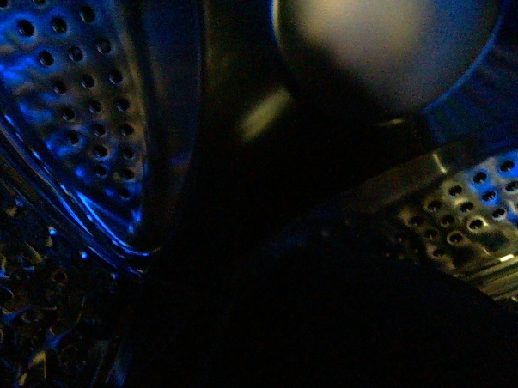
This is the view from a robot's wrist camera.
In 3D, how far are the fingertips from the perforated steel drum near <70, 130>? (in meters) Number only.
0.198

